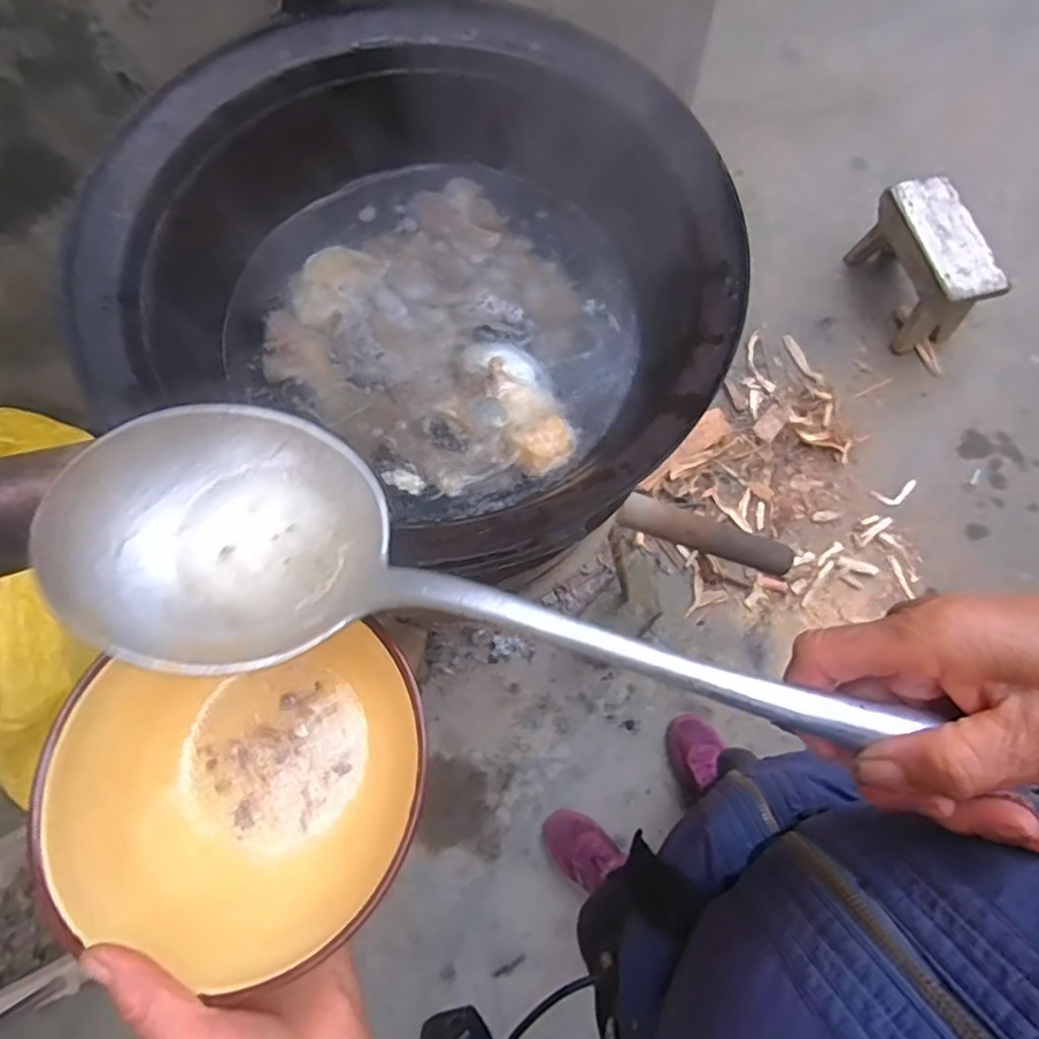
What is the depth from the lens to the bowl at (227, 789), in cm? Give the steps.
Edges: (30, 809), (421, 809)
Actual span across the view ≈ 19.7 cm
Apparent span = 421 − 30 = 391 px
Focal length ≈ 650 px
Depth = focal length × actual span / apparent span = 650 × 19.7 / 391 = 32.7 cm
